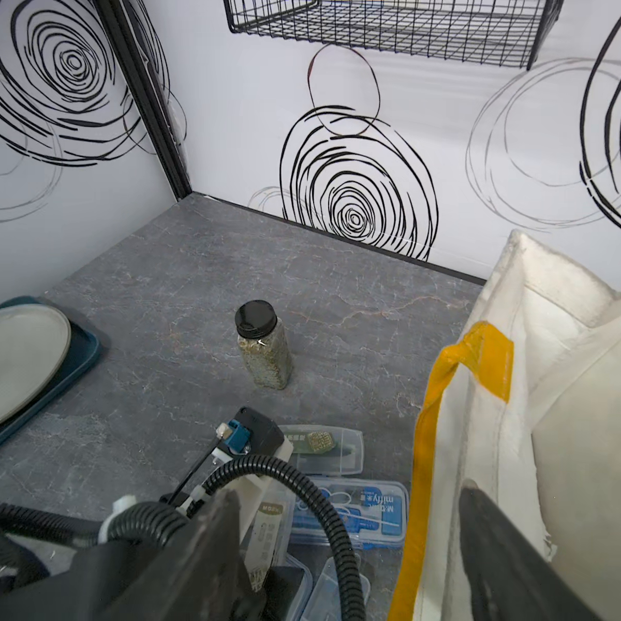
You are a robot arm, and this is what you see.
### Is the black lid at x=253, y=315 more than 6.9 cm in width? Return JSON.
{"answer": false}

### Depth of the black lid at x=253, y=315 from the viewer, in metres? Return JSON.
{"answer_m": 0.363}

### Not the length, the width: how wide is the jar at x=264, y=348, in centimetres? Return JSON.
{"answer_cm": 5.1}

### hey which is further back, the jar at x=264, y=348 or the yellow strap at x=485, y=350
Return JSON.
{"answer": "jar"}

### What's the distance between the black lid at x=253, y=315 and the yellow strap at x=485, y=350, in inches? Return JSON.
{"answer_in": 9.5}

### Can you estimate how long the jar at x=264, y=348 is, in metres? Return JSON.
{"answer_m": 0.107}

